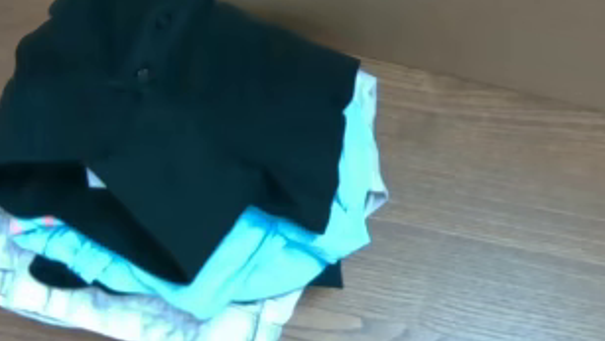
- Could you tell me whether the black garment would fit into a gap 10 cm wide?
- No.
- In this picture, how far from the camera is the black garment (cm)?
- 37 cm.
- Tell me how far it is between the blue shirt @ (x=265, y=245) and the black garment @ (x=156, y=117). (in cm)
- 11 cm.
